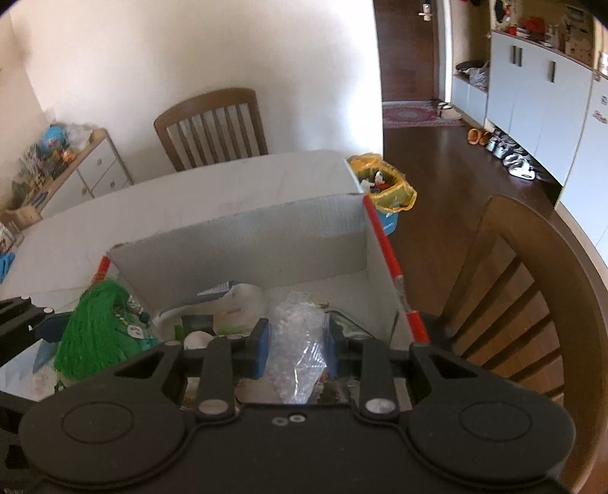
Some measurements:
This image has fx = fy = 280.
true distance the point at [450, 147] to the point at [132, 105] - 211 centimetres
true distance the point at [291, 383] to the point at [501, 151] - 228 centimetres
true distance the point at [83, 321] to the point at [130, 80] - 127 centimetres
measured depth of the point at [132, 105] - 97 centimetres
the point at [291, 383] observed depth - 12 centimetres
